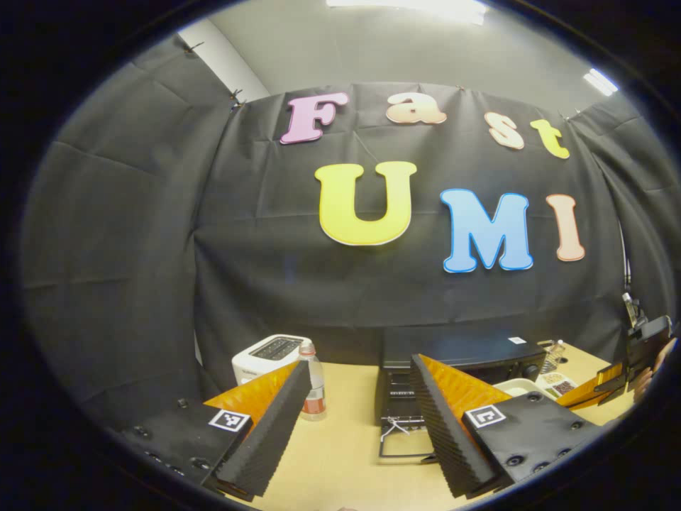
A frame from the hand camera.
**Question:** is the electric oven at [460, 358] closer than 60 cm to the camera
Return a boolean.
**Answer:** true

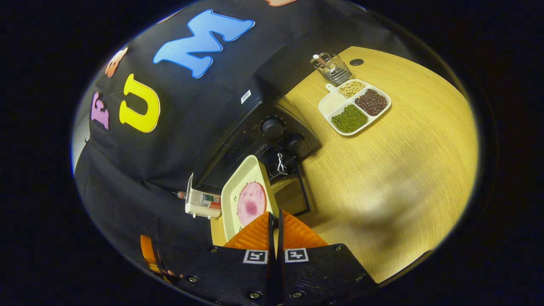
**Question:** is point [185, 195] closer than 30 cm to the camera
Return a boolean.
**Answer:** false

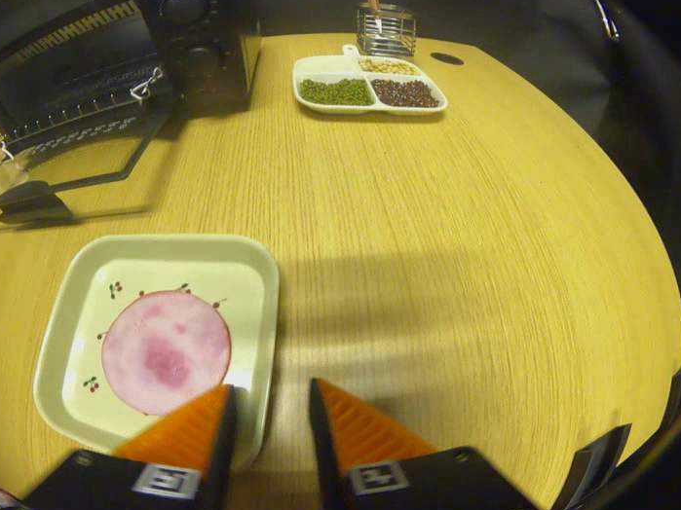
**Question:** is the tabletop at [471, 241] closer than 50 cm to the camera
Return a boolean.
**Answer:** true

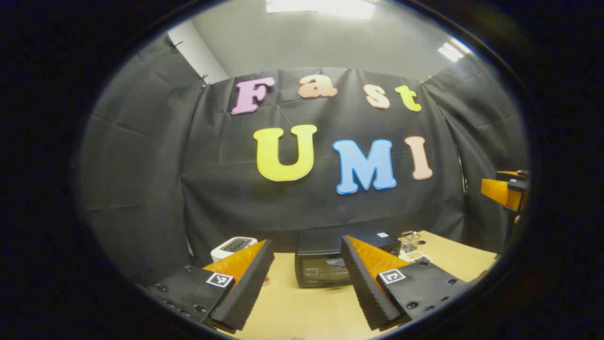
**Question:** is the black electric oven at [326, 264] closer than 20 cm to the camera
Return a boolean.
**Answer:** false

